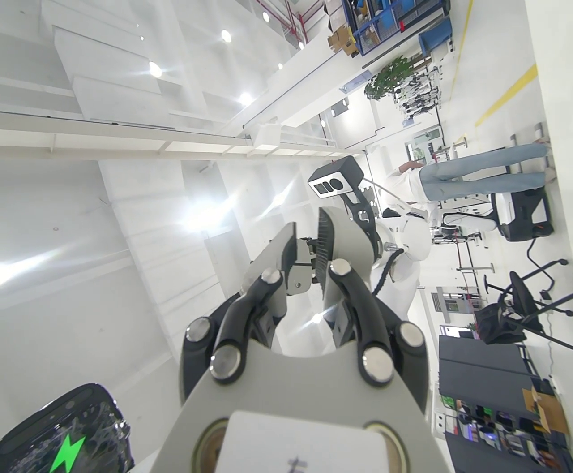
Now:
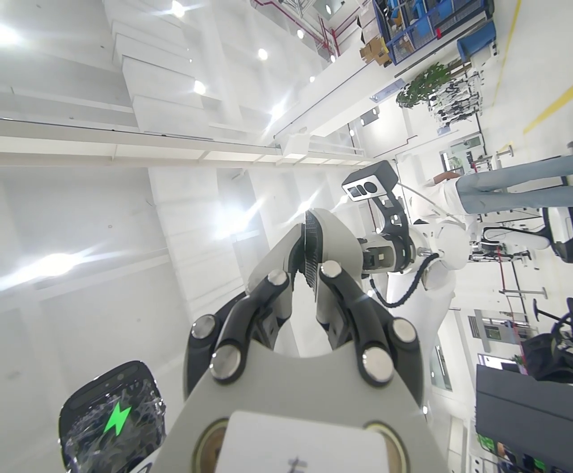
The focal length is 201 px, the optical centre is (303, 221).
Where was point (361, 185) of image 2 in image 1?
[327, 182]
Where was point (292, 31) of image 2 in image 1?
[257, 13]
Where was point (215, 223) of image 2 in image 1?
[183, 220]
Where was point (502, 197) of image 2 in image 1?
[458, 185]
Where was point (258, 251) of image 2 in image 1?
[232, 246]
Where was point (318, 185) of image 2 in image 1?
[291, 177]
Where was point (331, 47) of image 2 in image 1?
[298, 33]
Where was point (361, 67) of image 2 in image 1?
[330, 57]
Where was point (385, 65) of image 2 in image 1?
[352, 55]
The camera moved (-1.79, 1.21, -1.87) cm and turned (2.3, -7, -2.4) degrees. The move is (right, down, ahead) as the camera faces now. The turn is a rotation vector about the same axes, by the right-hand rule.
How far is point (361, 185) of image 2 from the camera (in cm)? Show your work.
In image 1: (327, 182)
Lens distortion: small
With the camera's turn undone = (327, 182) rotated by (-2.3, 7, 2.4) degrees = (354, 191)
Disparity in x = 354 - 361 = -7 px, too small to triangulate
Depth ≈ 26.5 cm
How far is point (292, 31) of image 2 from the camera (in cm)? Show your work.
In image 1: (257, 13)
Lens distortion: small
With the camera's turn undone = (257, 13) rotated by (-2.3, 7, 2.4) degrees = (292, 31)
Disparity in x = 292 - 292 = 0 px, too small to triangulate
Depth ≈ 564.0 cm
